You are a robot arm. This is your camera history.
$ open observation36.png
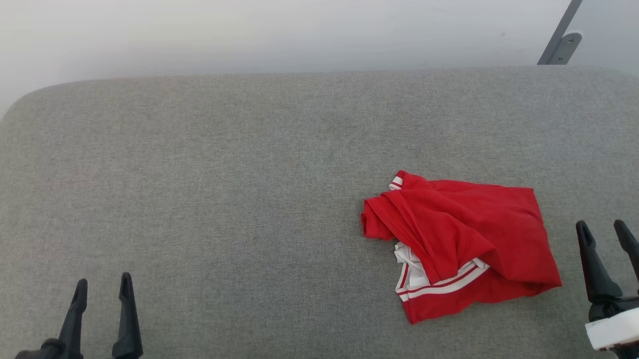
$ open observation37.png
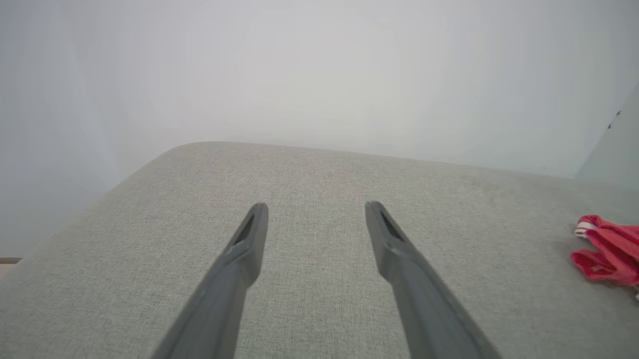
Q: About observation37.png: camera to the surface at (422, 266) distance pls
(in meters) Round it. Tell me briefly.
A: Depth: 0.07 m.
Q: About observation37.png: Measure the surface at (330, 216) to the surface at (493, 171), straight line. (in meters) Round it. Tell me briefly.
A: About 0.36 m.
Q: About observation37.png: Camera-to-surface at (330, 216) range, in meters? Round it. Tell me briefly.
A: The depth is 0.30 m.
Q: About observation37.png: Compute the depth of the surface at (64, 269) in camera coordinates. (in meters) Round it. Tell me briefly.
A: Roughly 0.23 m.
